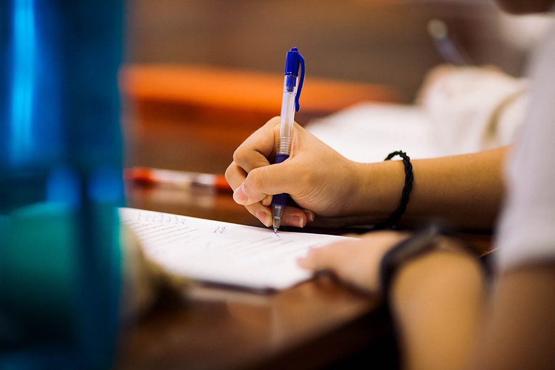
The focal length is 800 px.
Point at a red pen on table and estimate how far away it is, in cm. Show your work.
Pixel: (177, 178)
Opposite edges: (123, 172), (228, 184)
Apparent span = √((228 - 123)² + (184 - 172)²) = 106 px
Actual span ≈ 9.5 cm
Distance from the camera = focal length × actual span / apparent span = 800 × 9.5 / 106 = 71.7 cm
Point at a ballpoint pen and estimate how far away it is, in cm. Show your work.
Pixel: (287, 121)
Opposite edges: (274, 230), (295, 47)
Apparent span = √((295 - 274)² + (230 - 47)²) = 184 px
Actual span ≈ 13.2 cm
Distance from the camera = focal length × actual span / apparent span = 800 × 13.2 / 184 = 57.4 cm
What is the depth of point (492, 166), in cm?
61.7
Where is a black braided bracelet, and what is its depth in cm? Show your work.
Pixel: (403, 193)
Opposite edges: (390, 227), (407, 155)
Apparent span = √((407 - 390)² + (227 - 155)²) = 74 px
Actual span ≈ 5.5 cm
Distance from the camera = focal length × actual span / apparent span = 800 × 5.5 / 74 = 59.5 cm
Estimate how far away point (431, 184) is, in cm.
60.8
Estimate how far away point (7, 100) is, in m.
0.361
